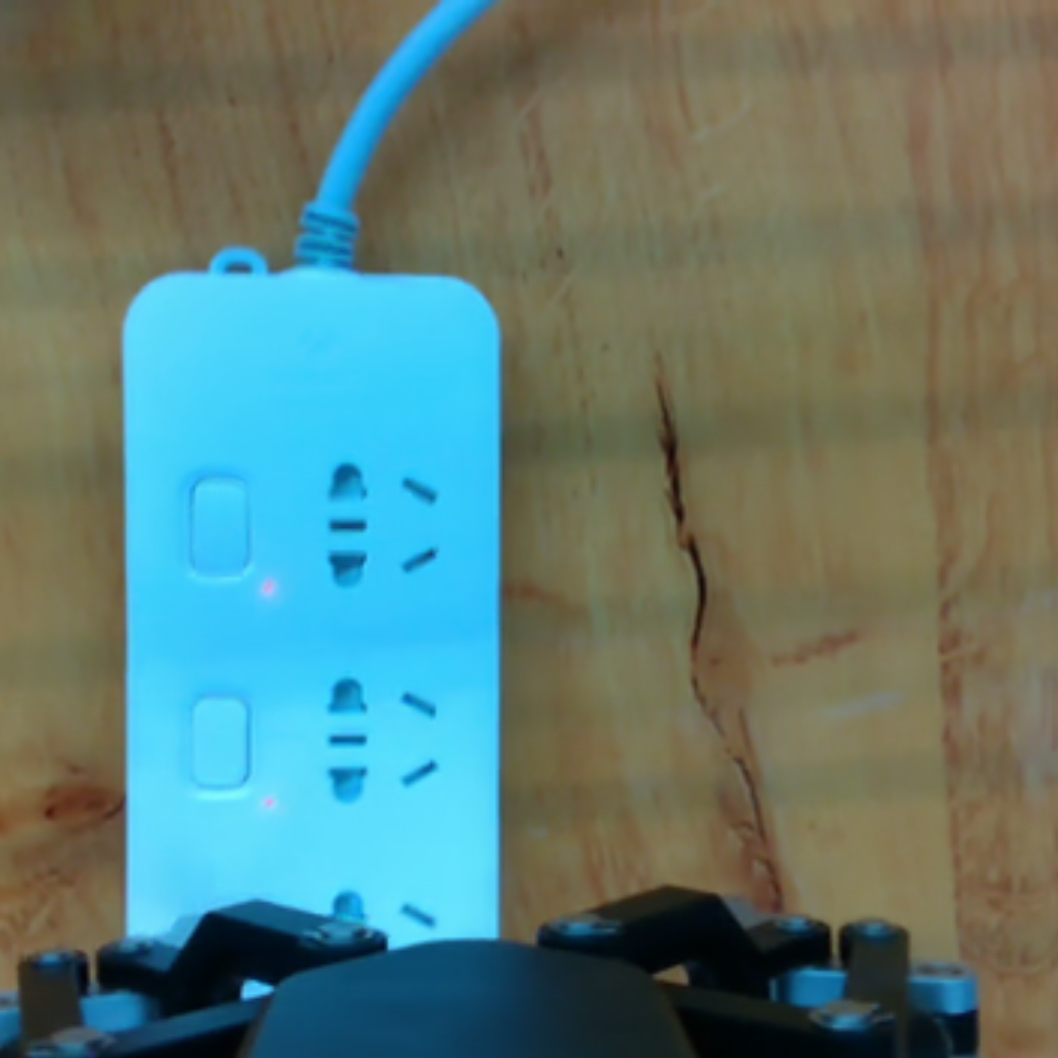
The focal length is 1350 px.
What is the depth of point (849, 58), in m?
0.299
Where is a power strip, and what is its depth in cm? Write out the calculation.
Pixel: (311, 374)
Opposite edges: (132, 597), (498, 599)
Apparent span = sqrt((498 - 132)^2 + (599 - 597)^2) = 366 px
True span ≈ 7.2 cm
Depth = focal length * true span / apparent span = 1350 * 7.2 / 366 = 26.6 cm
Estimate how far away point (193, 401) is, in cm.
26.5
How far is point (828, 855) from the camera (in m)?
0.307
